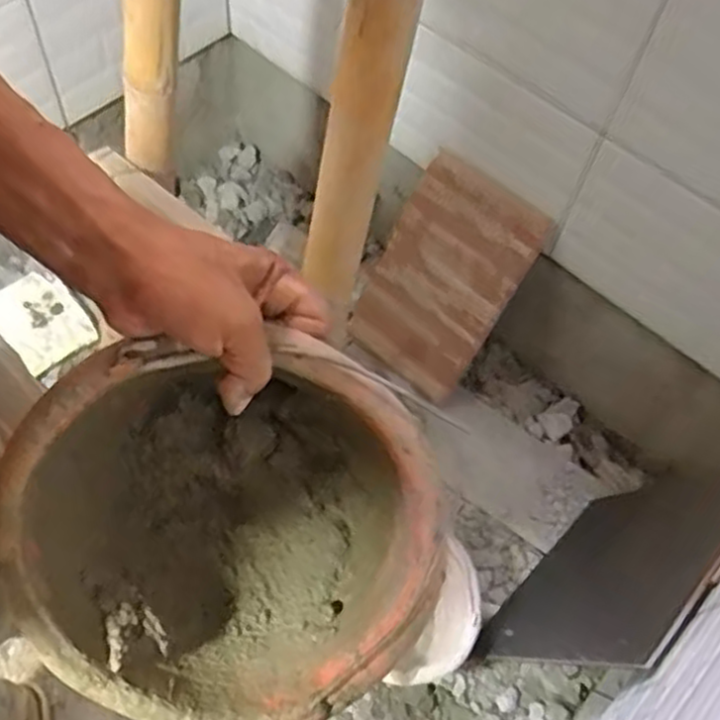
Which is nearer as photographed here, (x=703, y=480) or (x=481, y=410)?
(x=703, y=480)

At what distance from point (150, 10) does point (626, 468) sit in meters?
1.146

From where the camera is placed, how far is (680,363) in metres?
1.265

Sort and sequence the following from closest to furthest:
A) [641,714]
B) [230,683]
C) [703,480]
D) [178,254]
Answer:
[178,254], [230,683], [641,714], [703,480]

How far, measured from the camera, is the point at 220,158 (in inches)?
72.65

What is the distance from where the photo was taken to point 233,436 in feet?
1.725

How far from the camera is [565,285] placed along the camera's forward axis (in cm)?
132.9

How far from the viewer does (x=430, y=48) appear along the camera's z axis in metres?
1.265

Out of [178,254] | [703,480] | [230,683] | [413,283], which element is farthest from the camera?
[413,283]

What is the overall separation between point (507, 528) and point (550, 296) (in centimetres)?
42.5

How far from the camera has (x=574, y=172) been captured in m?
1.162

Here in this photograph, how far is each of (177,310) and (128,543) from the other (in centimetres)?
23.0

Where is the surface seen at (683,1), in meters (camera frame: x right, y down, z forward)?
(0.380, -0.420, 0.928)

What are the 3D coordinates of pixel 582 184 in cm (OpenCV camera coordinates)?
(33.3, -26.1, 116.2)

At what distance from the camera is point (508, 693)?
1182 mm

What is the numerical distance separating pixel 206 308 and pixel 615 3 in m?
0.846

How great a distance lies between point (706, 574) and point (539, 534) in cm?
44.6

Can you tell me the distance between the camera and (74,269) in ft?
1.208

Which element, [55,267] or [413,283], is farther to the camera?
[413,283]

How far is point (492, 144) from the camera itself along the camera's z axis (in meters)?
1.233

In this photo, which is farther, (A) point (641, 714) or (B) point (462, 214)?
(B) point (462, 214)

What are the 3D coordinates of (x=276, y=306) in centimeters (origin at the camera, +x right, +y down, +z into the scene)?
(-4.6, -2.9, 41.4)

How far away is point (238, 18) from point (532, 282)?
794 millimetres
